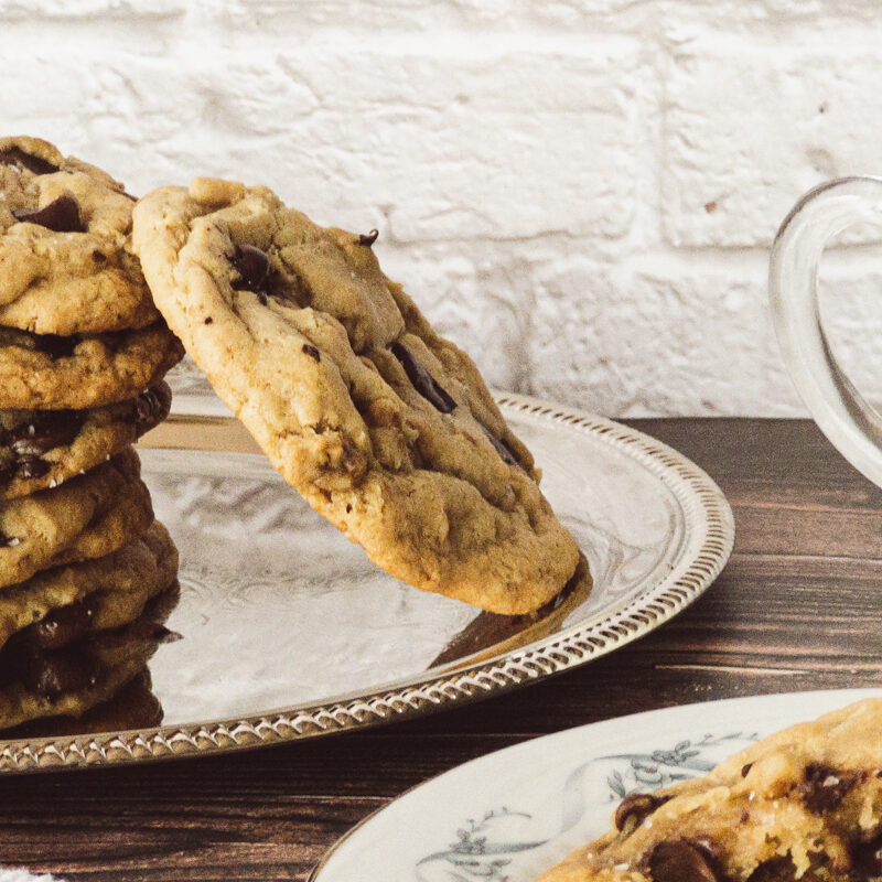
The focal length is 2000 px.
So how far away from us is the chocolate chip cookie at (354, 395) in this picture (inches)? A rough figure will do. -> It's roughly 12 in from the lens.
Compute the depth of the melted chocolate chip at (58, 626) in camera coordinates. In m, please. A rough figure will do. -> It's about 0.30 m away.
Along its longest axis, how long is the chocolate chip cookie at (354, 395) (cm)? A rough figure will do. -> Probably 8 cm.
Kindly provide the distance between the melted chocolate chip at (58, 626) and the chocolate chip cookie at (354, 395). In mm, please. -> Roughly 56 mm in a straight line.
